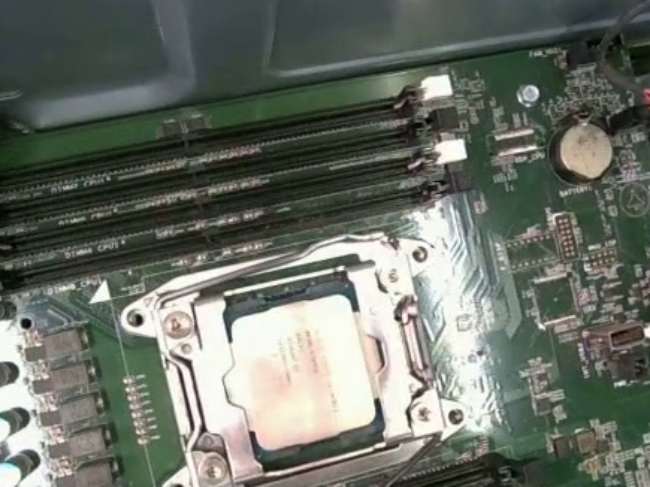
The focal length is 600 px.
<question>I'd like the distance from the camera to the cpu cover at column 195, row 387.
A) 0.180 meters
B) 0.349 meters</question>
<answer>A</answer>
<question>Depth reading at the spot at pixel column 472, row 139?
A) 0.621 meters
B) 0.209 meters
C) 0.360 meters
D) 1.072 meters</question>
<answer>B</answer>
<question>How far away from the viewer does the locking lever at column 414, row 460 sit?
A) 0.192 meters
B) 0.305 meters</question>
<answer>A</answer>
